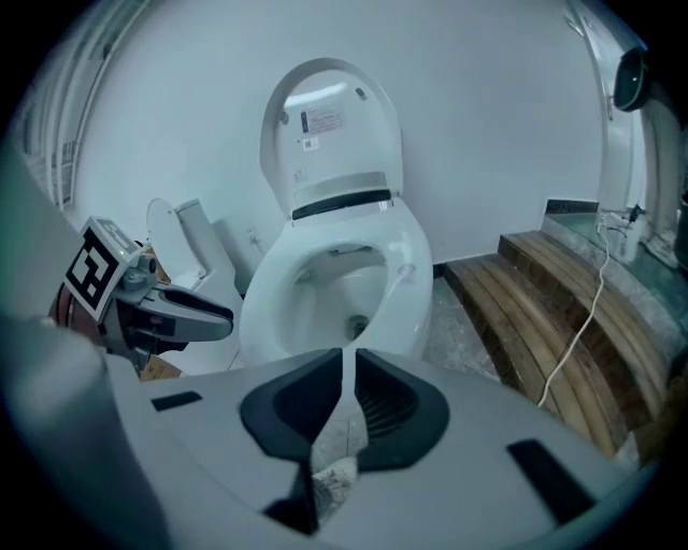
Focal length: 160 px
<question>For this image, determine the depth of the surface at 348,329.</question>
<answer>20.3 in</answer>
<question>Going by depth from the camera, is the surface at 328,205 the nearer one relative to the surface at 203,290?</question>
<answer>Yes</answer>
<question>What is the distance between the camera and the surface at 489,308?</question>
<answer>19.1 in</answer>
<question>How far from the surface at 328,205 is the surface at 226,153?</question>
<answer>22.9 in</answer>
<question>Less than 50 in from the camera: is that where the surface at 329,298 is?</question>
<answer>Yes</answer>
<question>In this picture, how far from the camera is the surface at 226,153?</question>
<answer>20.3 in</answer>
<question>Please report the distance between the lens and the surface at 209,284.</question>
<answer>23.4 in</answer>
